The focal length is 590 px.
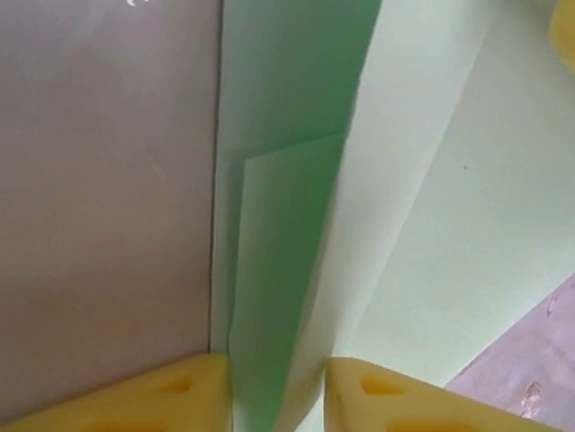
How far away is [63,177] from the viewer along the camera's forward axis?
0.219 ft

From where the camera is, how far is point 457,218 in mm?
108

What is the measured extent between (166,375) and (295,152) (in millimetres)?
36

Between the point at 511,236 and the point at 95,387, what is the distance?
77mm

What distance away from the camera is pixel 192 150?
0.077 meters

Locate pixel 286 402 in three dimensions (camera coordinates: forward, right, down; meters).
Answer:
(0.104, 0.000, 0.032)

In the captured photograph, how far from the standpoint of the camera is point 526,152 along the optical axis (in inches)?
3.92

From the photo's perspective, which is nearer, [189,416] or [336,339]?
[189,416]

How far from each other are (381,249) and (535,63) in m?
0.040

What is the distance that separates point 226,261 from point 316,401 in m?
0.036

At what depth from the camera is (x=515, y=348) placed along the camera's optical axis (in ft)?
0.621

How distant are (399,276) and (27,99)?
0.246 ft

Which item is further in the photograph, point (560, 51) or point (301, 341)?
point (301, 341)

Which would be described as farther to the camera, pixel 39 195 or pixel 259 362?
pixel 259 362

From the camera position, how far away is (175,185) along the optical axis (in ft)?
0.255

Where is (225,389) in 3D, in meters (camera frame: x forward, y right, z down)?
(0.089, -0.009, 0.025)

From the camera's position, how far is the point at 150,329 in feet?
0.278

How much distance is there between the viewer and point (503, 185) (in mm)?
104

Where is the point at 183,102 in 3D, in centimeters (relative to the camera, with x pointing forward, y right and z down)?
(7.3, -1.3, -1.4)

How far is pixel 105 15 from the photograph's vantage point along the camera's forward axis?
62 millimetres
